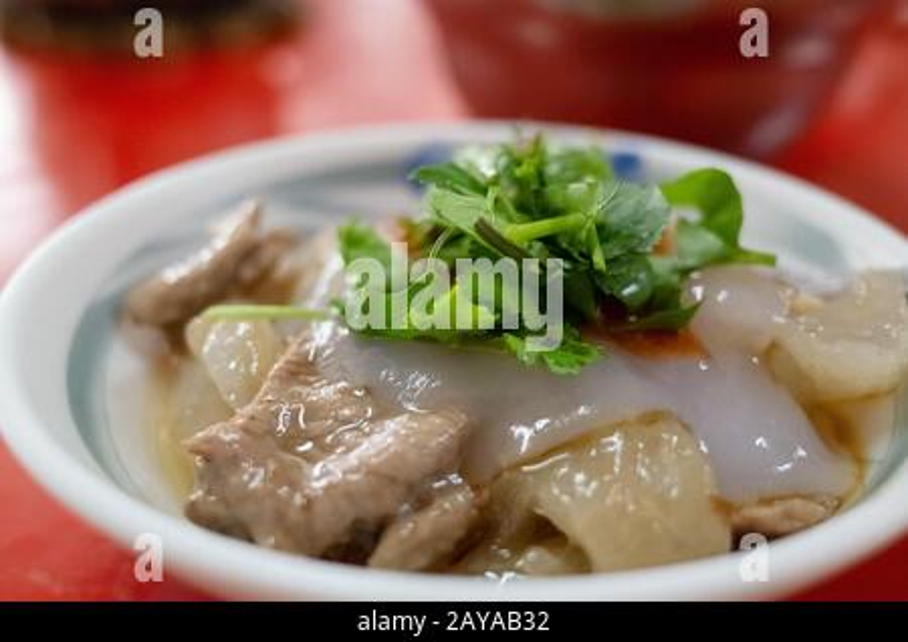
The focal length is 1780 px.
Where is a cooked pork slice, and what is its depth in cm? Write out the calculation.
Position in the image: (317, 463)
Edges: (196, 479), (463, 443)
Size in pixels = sqrt((463 - 196)^2 + (479 - 443)^2) = 269 px
Actual size: about 3.2 cm
Depth = focal length * actual size / size in pixels = 1780 * 3.2 / 269 = 21.2 cm
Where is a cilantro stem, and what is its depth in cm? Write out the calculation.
Position in the image: (263, 313)
Edges: (202, 313), (329, 313)
Size in pixels = 329 - 202 = 127 px
Actual size: about 1.8 cm
Depth = focal length * actual size / size in pixels = 1780 * 1.8 / 127 = 25.2 cm
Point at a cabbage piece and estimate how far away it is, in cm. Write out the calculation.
Position in the image: (606, 505)
Edges: (465, 560), (713, 481)
Size in pixels = sqrt((713 - 465)^2 + (560 - 481)^2) = 260 px
Actual size: about 3.2 cm
Depth = focal length * actual size / size in pixels = 1780 * 3.2 / 260 = 21.9 cm
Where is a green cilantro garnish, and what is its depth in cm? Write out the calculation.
Position in the image: (545, 225)
Edges: (287, 313), (771, 257)
Size in pixels = sqrt((771 - 287)^2 + (313 - 257)^2) = 487 px
Actual size: about 6.5 cm
Depth = focal length * actual size / size in pixels = 1780 * 6.5 / 487 = 23.8 cm
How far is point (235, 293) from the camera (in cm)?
26.9
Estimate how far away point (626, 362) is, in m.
0.229
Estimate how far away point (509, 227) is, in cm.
23.1
